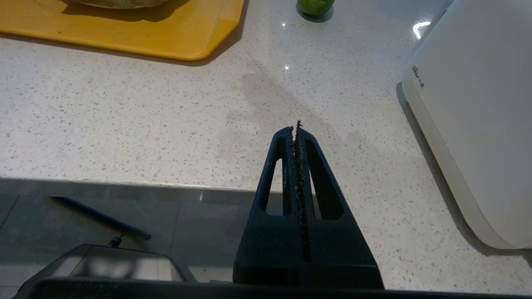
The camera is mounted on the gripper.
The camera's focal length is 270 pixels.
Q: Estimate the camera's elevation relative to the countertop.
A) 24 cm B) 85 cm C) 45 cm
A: A
